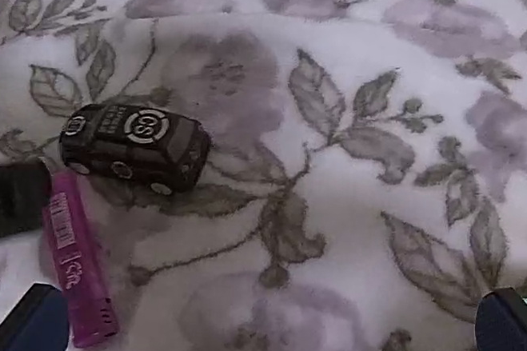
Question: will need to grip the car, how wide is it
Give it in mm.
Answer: 36 millimeters, roughly.

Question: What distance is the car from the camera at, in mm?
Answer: Around 202 millimeters.

